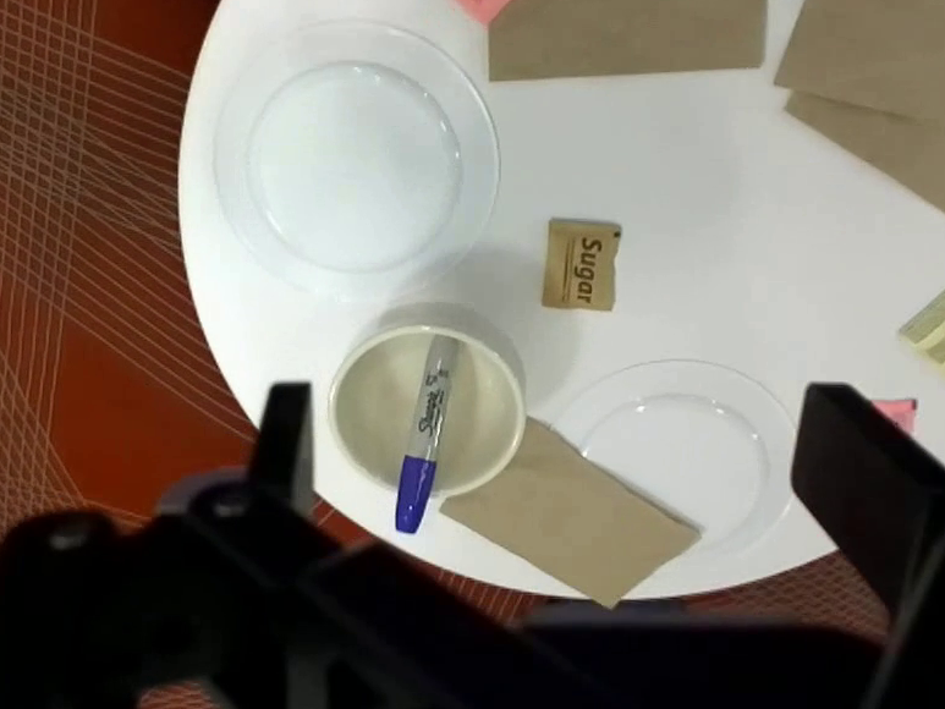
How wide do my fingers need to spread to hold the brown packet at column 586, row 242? 0.046 m or so.
